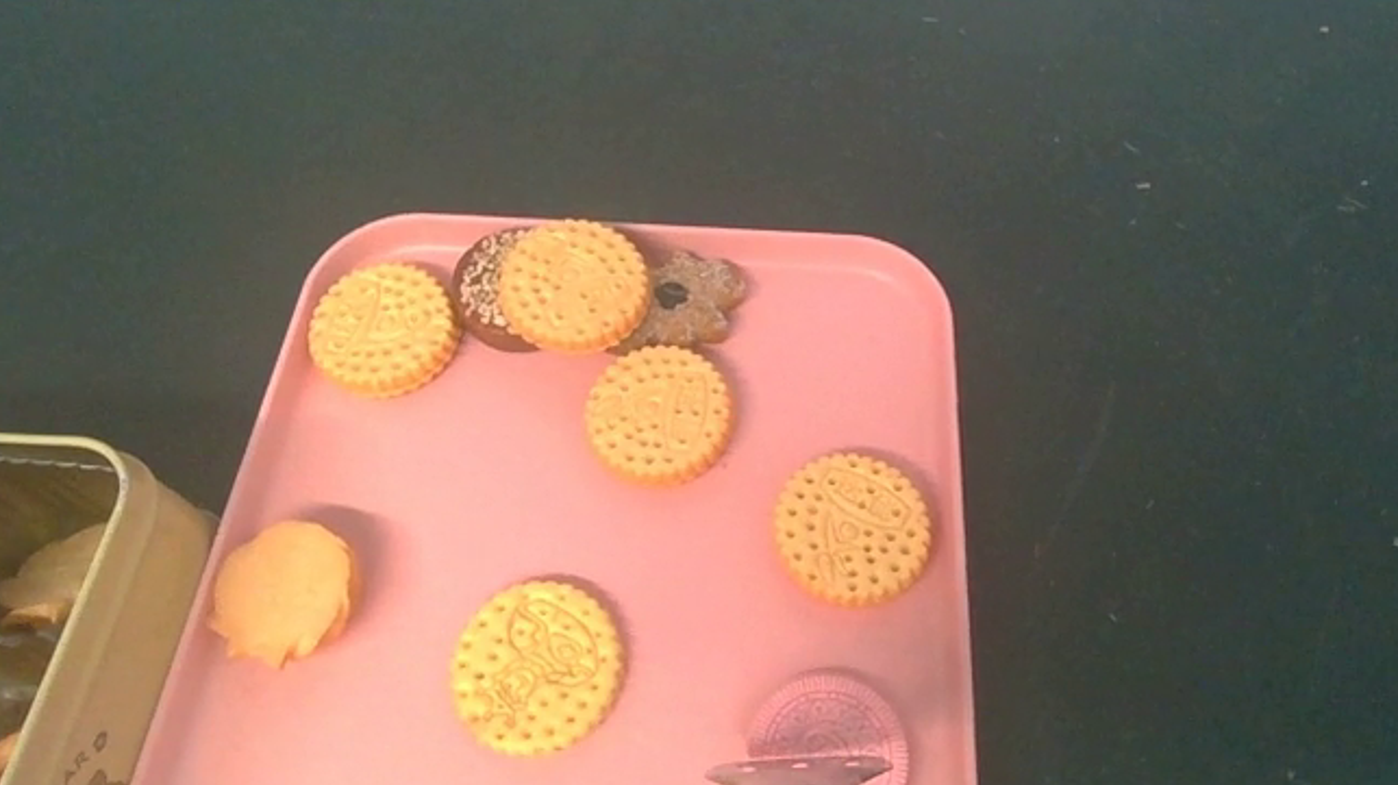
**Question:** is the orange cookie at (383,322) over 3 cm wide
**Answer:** Yes.

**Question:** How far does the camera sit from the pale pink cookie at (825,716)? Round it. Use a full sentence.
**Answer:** The estimated depth of the pale pink cookie at (825,716) from the camera is 26 cm.

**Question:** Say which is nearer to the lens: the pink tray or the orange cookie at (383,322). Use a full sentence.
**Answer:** Of the pink tray and the orange cookie at (383,322), the camera is closer to the pink tray.

